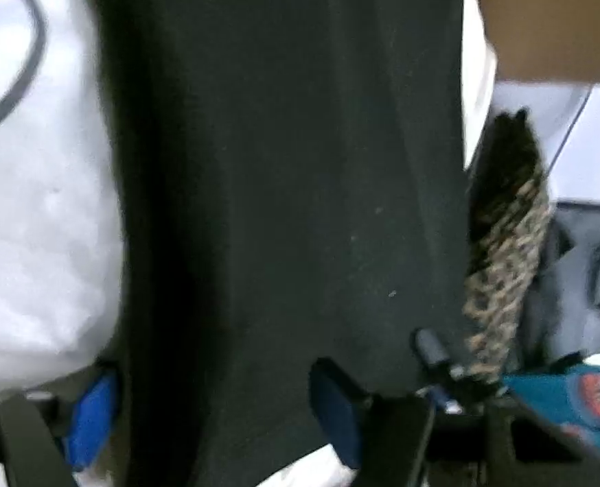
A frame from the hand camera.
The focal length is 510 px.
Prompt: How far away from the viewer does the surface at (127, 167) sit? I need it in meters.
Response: 0.14

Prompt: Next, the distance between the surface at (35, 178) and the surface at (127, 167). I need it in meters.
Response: 0.03

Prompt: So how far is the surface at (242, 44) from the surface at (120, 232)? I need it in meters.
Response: 0.08

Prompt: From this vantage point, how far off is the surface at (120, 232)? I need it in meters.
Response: 0.14

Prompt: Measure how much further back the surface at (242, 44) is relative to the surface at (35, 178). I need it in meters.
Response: 0.05

